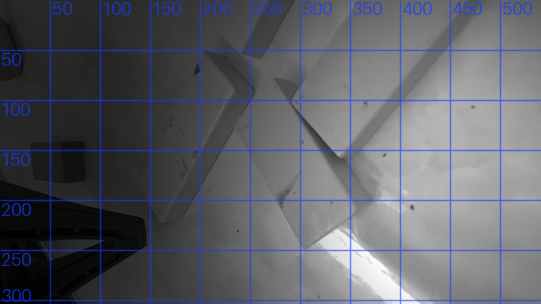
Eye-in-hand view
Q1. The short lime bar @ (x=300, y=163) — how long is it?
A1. around 6.0 centimeters

